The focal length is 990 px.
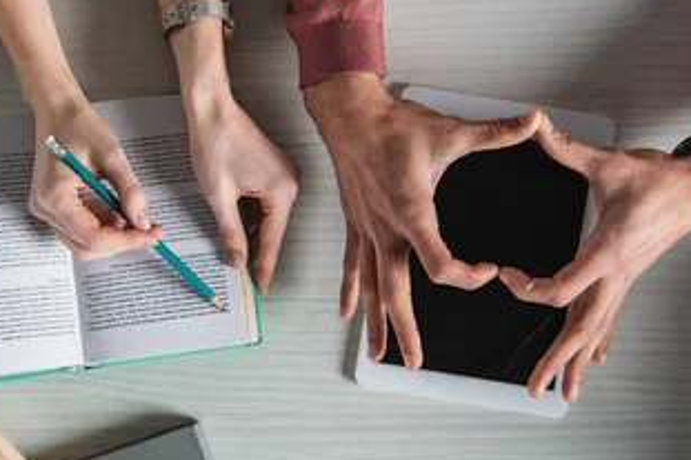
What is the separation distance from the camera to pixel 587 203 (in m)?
0.86

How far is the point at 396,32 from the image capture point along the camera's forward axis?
882 mm

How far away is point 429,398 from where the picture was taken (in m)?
0.87

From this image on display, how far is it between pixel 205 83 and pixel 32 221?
0.63 feet

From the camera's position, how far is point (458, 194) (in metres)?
0.86

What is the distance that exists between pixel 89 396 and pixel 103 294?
0.10 m

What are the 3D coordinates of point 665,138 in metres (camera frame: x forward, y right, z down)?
(0.89, 0.28, -0.08)

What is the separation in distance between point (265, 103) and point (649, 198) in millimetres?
333

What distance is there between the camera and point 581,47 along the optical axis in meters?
0.88

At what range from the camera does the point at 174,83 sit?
2.85 ft

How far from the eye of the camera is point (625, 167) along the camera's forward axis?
32.5 inches

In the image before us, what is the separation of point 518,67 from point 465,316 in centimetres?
22

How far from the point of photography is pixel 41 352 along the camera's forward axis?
82 centimetres

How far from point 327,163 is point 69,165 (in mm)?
223

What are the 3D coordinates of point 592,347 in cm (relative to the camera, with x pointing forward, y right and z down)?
(85, 21, 10)

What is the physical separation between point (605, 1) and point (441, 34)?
14 cm

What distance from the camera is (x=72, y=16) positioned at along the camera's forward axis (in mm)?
862

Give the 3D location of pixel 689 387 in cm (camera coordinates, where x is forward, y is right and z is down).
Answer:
(88, 30, 14)
